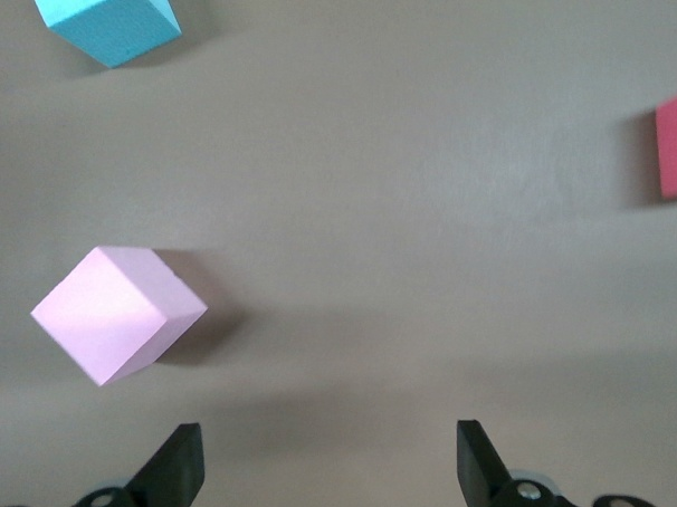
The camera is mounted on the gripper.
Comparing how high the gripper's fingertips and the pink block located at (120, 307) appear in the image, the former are lower.
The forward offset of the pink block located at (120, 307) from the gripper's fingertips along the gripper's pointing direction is 9.4 centimeters.
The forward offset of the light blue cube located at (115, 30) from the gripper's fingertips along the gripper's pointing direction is 13.6 centimeters.
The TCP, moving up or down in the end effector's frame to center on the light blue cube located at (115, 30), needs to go 19.9 centimeters up.
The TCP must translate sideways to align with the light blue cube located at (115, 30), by 14.5 centimeters left.
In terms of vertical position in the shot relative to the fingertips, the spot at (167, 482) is further down.
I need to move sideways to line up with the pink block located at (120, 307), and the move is 12.9 centimeters left.
